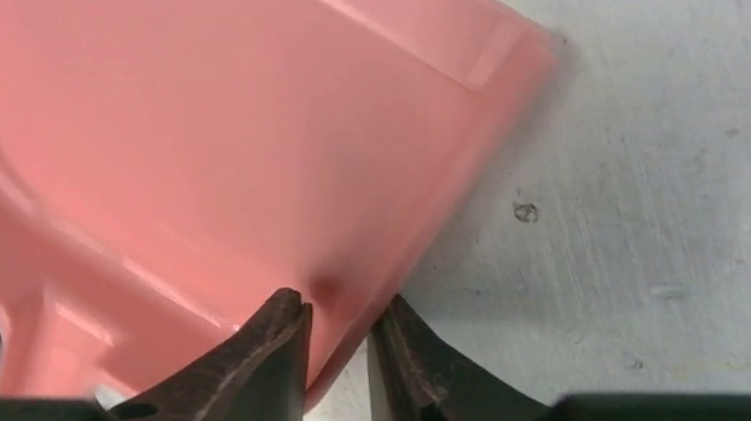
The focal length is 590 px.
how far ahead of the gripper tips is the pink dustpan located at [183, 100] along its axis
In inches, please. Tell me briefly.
1.2 inches forward.
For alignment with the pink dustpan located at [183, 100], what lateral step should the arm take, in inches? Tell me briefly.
1.4 inches to the left, approximately.
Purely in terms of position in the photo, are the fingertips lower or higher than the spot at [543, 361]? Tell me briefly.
In the photo, the fingertips appear higher than the spot at [543, 361].
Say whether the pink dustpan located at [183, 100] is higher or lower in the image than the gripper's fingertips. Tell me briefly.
In the image, the pink dustpan located at [183, 100] appears higher than the gripper's fingertips.
